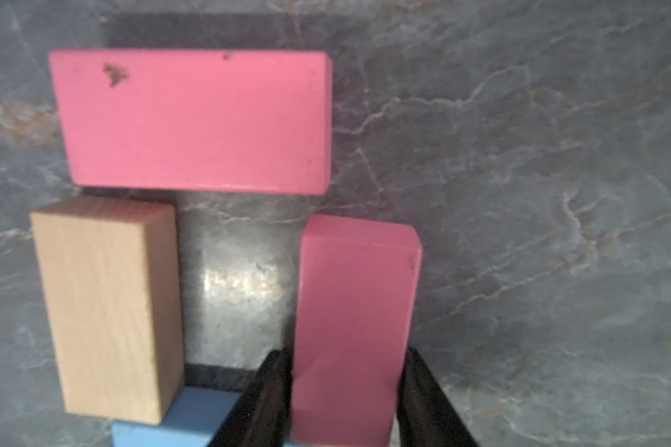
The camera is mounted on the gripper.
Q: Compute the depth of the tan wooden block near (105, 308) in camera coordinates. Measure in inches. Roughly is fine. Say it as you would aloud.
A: three inches
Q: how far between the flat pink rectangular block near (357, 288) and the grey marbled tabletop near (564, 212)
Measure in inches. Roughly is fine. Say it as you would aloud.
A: two inches
